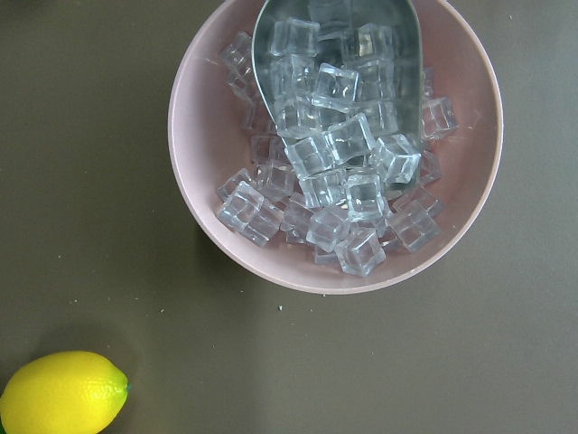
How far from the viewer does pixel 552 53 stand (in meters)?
0.345

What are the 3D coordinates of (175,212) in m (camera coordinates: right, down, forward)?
(-0.096, -0.002, 0.350)

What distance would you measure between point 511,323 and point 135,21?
403mm

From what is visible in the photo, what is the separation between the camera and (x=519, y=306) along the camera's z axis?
34.6cm

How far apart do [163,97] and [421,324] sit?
0.942 ft

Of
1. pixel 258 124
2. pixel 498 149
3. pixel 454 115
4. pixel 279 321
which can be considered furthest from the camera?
pixel 279 321

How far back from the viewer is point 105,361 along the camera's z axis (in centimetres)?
32.5

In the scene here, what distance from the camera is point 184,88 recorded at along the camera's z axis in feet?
0.846

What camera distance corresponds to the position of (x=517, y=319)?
34.5 cm

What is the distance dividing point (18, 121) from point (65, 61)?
64mm

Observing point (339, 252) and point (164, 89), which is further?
point (164, 89)

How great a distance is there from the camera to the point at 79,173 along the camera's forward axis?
1.154 feet

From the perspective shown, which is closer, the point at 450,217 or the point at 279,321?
the point at 450,217

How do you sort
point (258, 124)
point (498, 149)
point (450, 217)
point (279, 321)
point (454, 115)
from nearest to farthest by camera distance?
point (498, 149)
point (450, 217)
point (454, 115)
point (258, 124)
point (279, 321)

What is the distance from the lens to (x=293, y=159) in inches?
10.44

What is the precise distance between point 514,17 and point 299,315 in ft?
1.003

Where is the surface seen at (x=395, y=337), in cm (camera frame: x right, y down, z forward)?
(8.7, 10.1, 34.7)

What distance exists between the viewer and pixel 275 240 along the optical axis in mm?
305

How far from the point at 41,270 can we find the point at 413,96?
324 millimetres

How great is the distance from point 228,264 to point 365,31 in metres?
0.205

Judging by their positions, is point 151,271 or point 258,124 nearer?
point 258,124

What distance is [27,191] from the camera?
0.352 m

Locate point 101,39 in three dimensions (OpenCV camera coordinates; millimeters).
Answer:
(-159, -149, 352)
